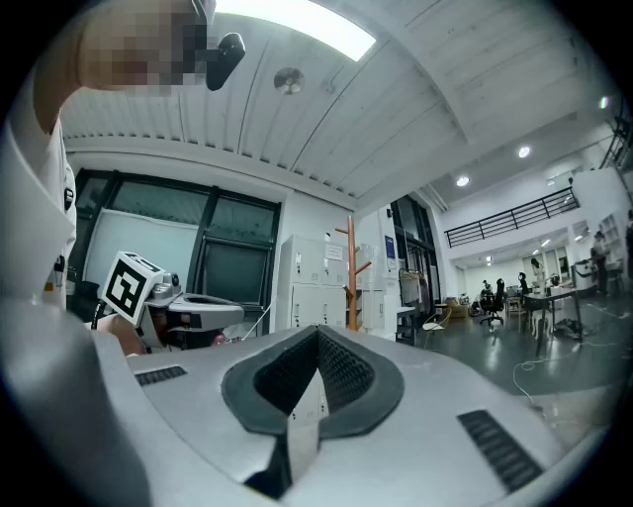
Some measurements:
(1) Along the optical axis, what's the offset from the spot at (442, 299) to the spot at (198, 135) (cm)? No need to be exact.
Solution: About -311 cm
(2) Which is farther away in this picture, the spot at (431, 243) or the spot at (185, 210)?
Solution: The spot at (431, 243)
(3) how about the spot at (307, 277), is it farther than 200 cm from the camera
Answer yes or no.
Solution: No
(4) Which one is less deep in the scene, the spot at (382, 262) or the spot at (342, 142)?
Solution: The spot at (342, 142)
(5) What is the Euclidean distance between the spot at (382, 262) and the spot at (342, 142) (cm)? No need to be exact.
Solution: About 164 cm
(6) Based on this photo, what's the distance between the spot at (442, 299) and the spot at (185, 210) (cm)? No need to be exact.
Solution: About 718 cm
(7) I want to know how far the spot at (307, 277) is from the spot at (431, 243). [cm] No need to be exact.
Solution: About 577 cm
